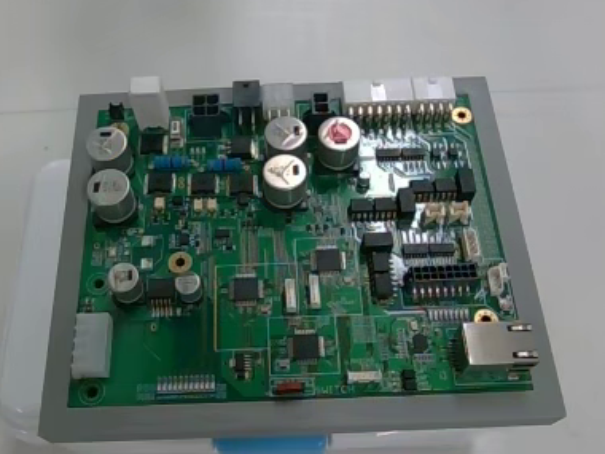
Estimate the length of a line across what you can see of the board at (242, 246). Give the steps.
True span ≈ 16.9 cm
Opposite edges: (83, 253), (500, 237)
Apparent span = sqrt((500 - 83)^2 + (253 - 237)^2) = 417 px
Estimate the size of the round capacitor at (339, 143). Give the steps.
True span ≈ 2.2 cm
Opposite edges: (339, 117), (339, 169)
Apparent span = 169 - 117 = 52 px
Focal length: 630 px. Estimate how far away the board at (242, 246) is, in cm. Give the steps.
Distance from the camera = focal length * true span / apparent span = 630 * 16.9 / 417 = 25.5 cm
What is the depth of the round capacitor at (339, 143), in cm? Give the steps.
Distance from the camera = focal length * true span / apparent span = 630 * 2.2 / 52 = 26.7 cm
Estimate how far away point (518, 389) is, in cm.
22.7
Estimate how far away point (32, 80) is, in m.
0.497
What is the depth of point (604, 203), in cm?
43.0
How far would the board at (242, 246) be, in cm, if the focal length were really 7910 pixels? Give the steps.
Distance from the camera = focal length * true span / apparent span = 7910 * 16.9 / 417 = 320.6 cm
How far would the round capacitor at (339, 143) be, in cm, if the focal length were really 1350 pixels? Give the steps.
Distance from the camera = focal length * true span / apparent span = 1350 * 2.2 / 52 = 57.1 cm
